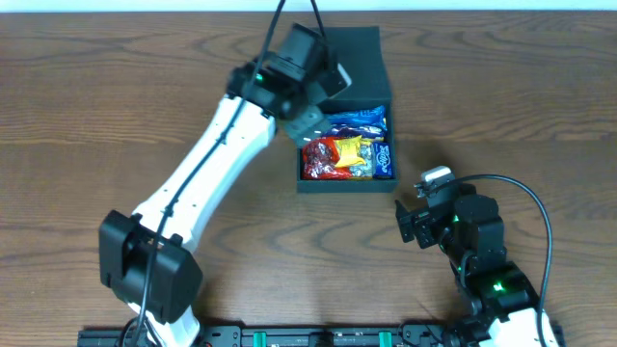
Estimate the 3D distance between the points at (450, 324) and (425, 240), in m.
0.14
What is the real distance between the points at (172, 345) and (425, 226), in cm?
42.7
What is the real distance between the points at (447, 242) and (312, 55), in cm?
34.6
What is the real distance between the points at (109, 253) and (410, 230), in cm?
47.8
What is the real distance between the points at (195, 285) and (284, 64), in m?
0.29
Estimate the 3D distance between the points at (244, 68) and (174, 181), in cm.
16.2
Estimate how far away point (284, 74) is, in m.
0.57
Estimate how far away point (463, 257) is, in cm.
63.7
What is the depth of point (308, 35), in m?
0.56
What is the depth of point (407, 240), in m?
0.76
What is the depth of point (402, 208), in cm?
75.1
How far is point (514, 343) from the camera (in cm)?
53.4
